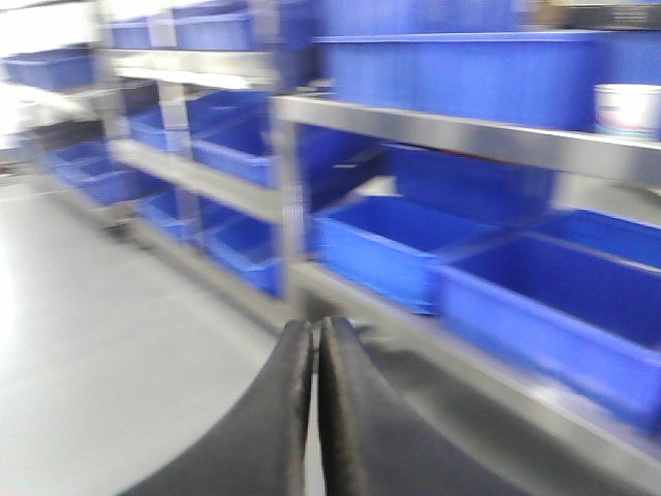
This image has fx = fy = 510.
The camera is separated from point 348,251 by 4.7 feet.
The camera's distance to point 483,301 comes out to 3.6 feet.
Point 151,96 and point 483,301 are 6.6 feet apart.
Along the optical axis, point 82,321 lies beyond point 417,182 by 1.4 feet.
